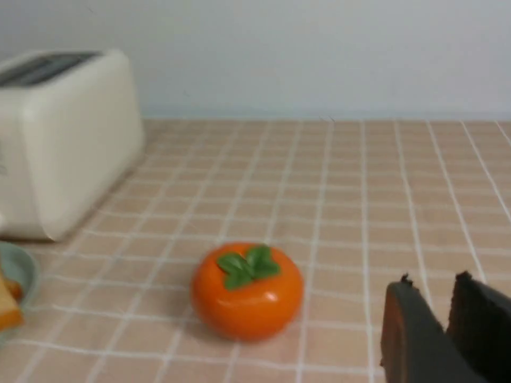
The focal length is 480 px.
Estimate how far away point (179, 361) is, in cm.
35.0
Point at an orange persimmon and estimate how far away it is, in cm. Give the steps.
Pixel: (247, 290)
Endpoints: (189, 292), (303, 292)
Size in pixels = 303 - 189 = 114 px
Real size: about 8.3 cm
Distance = focal length * real size / size in pixels = 480 * 8.3 / 114 = 34.9 cm
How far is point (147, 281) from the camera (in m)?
0.438
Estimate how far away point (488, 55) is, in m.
0.676
